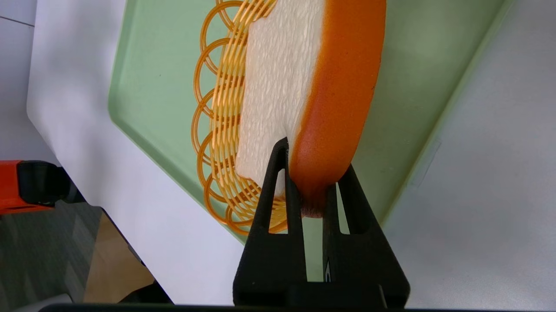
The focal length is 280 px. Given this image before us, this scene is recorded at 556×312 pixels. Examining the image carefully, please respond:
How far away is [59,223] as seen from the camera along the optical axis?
2.81 metres

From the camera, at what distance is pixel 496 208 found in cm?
14.8

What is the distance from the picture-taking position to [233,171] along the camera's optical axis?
0.20 m

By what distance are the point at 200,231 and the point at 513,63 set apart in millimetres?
278

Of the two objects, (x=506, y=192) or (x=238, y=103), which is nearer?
(x=506, y=192)

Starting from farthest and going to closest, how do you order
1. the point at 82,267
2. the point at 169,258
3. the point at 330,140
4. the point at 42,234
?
1. the point at 42,234
2. the point at 82,267
3. the point at 169,258
4. the point at 330,140

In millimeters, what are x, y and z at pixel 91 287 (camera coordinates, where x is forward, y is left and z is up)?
(2399, 1623, -1114)

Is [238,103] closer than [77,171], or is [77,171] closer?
[238,103]

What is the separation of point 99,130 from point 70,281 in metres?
3.10

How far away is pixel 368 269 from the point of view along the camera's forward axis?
71mm

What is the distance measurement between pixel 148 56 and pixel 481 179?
35.3 cm

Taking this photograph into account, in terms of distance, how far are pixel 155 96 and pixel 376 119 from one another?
26.0 centimetres

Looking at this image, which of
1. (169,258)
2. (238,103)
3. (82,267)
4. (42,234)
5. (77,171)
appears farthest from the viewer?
(42,234)

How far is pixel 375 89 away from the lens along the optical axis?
0.18 m

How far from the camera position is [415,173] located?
0.561 ft

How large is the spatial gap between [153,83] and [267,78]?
0.23m

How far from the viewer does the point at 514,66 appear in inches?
5.65

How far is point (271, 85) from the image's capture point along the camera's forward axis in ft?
0.52

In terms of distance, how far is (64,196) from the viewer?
56.2 cm

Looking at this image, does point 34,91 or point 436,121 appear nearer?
point 436,121

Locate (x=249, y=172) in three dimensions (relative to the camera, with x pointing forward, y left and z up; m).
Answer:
(0.176, 0.019, -0.009)

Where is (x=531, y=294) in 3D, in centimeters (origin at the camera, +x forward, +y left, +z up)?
(14.1, -12.6, -6.9)

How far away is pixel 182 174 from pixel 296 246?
24.9 cm
